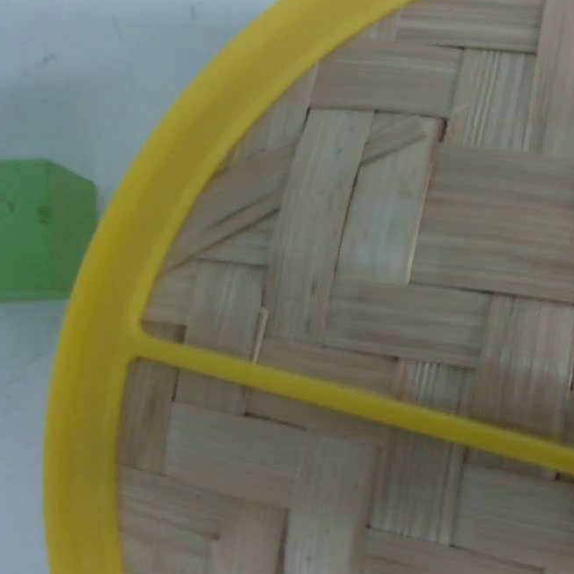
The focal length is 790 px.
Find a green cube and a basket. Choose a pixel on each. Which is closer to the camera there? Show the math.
Green cube: pixel (3, 210), depth ≈ 21.5 cm
Basket: pixel (367, 349), depth ≈ 13.8 cm
Comparison: 13.8 < 21.5
Answer: basket
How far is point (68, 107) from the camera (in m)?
0.252
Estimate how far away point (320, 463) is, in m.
0.137
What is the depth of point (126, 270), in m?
0.148
